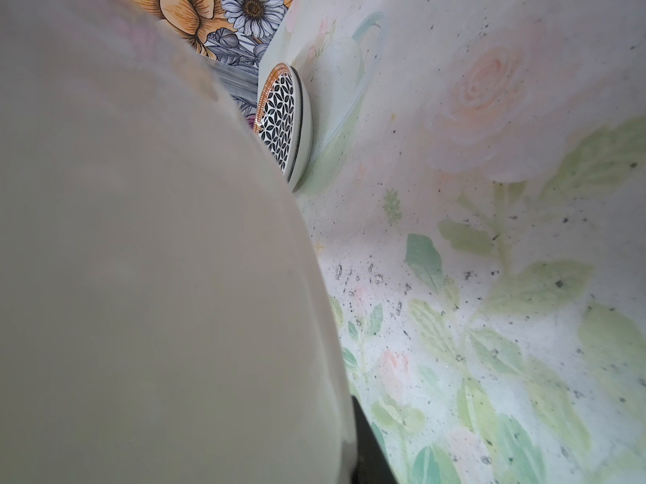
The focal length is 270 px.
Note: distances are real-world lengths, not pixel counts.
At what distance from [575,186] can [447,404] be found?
0.161 metres

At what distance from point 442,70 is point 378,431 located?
0.312 m

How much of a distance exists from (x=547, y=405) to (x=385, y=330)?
128 mm

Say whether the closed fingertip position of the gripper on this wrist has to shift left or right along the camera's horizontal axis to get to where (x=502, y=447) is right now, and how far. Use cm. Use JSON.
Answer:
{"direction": "right", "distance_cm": 12.0}

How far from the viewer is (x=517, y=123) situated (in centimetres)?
18.3

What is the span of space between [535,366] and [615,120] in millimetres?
130

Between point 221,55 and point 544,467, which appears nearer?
point 544,467

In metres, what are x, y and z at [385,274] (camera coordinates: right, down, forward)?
(0.062, 0.032, 0.270)

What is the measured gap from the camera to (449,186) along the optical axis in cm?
22.1

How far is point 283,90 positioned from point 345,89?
14.4cm

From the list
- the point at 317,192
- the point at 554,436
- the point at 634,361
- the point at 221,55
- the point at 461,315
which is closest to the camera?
the point at 634,361

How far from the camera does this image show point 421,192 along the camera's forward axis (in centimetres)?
24.2

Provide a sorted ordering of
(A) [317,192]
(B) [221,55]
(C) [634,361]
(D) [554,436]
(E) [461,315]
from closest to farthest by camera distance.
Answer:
(C) [634,361] < (D) [554,436] < (E) [461,315] < (A) [317,192] < (B) [221,55]

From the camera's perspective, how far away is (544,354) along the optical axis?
160 mm

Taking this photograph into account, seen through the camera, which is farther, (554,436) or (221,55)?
(221,55)

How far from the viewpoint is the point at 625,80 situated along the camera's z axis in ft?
0.475

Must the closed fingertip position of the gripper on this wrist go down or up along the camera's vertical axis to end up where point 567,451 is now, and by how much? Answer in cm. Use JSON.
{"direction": "down", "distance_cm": 5.2}

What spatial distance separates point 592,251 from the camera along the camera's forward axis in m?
0.147

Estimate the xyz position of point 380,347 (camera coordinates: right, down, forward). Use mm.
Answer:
(57, 100, 270)

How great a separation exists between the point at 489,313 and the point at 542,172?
0.088 metres

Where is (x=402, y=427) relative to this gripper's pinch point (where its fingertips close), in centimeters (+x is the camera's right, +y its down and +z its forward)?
(7.6, 10.1, 14.7)

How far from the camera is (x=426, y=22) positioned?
0.253 metres

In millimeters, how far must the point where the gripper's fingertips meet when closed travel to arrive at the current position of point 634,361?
157

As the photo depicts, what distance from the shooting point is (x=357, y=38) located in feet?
1.111

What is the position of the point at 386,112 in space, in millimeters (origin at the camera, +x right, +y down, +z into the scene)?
(64, -123, 287)

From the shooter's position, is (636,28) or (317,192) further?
(317,192)

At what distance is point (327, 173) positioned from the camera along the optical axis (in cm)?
37.5
